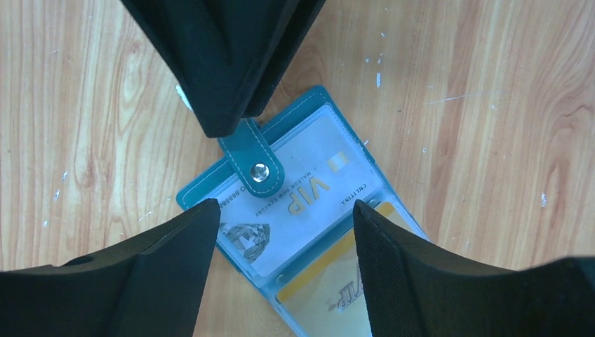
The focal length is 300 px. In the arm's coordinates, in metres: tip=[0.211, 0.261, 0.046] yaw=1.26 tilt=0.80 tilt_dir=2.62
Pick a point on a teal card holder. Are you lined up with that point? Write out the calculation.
Teal card holder: pixel (300, 270)
Spot straight below the gripper: (276, 198)
Offset right in the picture ≈ 0.013 m
Offset up in the picture ≈ -0.042 m
Picture right, in the arm's axes = (cos(yaw), sin(yaw)) = (cos(1.26), sin(1.26)) = (0.306, 0.952)
Picture up, in the arm's axes = (-sin(yaw), cos(yaw)) = (-0.952, 0.306)
Move = offset right · picture right + offset up · picture up = 0.013 · (0.306, 0.952) + (-0.042) · (-0.952, 0.306) = (0.044, 0.000) m
Goal = tip + move = (0.211, 0.261) + (0.044, 0.000) = (0.255, 0.261) m
Length of the move = √(0.044² + 0.000²) = 0.044 m
Lined up (within 0.02 m)? 0.044 ≥ 0.02, so no
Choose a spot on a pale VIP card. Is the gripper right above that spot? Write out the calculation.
Pale VIP card: pixel (271, 225)
Spot straight below the gripper: (276, 198)
Offset right in the picture ≈ -0.003 m
Offset up in the picture ≈ -0.015 m
Picture right, in the arm's axes = (cos(yaw), sin(yaw)) = (cos(1.26), sin(1.26)) = (0.306, 0.952)
Picture up, in the arm's axes = (-sin(yaw), cos(yaw)) = (-0.952, 0.306)
Move = offset right · picture right + offset up · picture up = -0.003 · (0.306, 0.952) + (-0.015) · (-0.952, 0.306) = (0.013, -0.007) m
Goal = tip + move = (0.211, 0.261) + (0.013, -0.007) = (0.224, 0.254) m
Length of the move = √(0.013² + (-0.007)²) = 0.015 m
Lined up (within 0.02 m)? 0.015 < 0.02, so yes
